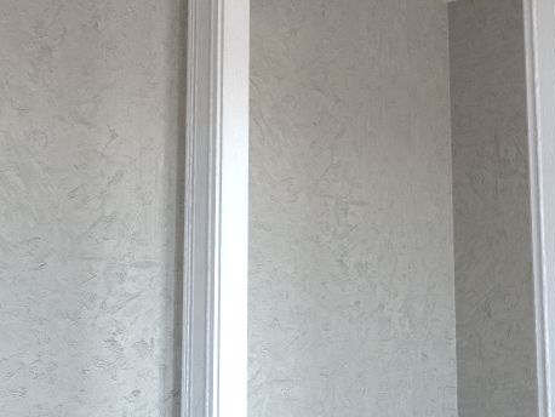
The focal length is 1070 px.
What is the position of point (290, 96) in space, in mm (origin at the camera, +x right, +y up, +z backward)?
(67, 595, -5663)

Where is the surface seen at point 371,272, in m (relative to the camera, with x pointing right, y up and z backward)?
(0.53, -0.36, -6.08)

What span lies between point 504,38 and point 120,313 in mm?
3204

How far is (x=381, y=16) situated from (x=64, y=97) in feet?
8.03

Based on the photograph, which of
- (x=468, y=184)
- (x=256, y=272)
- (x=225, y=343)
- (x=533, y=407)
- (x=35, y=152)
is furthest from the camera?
(x=468, y=184)

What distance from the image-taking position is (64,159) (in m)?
4.53

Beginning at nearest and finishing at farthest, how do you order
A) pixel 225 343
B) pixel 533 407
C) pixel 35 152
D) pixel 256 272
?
pixel 35 152 < pixel 225 343 < pixel 256 272 < pixel 533 407

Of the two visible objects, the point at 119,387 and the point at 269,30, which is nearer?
the point at 119,387

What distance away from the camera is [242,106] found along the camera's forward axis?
16.3 feet

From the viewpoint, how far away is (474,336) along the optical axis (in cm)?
659

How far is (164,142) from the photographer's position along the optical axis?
496 centimetres

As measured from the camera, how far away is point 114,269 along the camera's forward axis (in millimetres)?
4697

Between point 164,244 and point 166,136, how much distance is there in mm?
501

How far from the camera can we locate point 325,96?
5.89m

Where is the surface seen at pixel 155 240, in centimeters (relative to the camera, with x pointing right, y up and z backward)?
(-55, -14, -488)

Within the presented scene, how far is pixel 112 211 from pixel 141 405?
33.8 inches

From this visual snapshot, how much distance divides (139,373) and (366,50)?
96.8 inches

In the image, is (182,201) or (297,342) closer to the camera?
(182,201)

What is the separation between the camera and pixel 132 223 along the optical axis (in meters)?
4.79

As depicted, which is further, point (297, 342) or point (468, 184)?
point (468, 184)

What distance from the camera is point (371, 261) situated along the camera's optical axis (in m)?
6.09

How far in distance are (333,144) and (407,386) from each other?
1.48 metres

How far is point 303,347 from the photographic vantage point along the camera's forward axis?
5601mm
